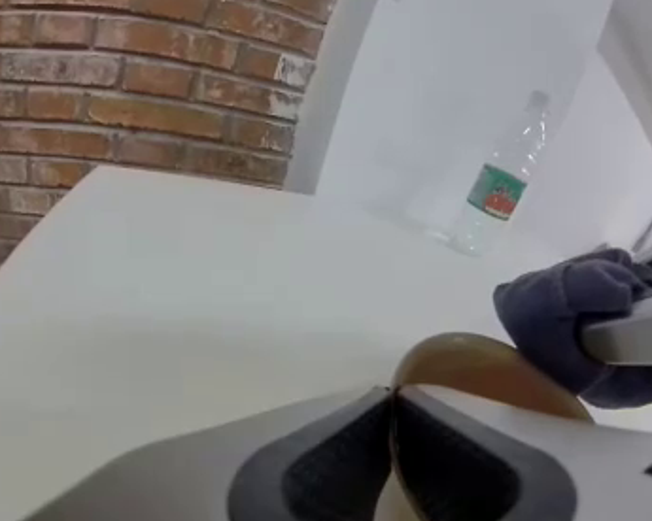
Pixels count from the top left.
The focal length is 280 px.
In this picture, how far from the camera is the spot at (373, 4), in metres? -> 0.246 metres
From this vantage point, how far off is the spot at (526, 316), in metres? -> 0.108 metres
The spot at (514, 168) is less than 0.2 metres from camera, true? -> nope
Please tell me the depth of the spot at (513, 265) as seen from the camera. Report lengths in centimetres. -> 37.3 centimetres
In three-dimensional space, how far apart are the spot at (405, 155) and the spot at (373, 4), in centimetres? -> 19.3 centimetres
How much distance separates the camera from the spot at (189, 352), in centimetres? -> 15.0 centimetres
